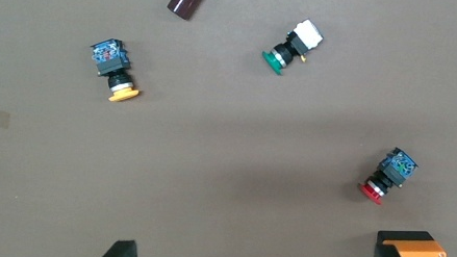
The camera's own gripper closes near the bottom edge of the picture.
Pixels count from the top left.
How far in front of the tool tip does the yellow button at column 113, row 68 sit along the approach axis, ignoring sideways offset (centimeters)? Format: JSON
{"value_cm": 37.0}
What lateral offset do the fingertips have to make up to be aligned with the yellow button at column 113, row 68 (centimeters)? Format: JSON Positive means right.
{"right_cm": -20.9}
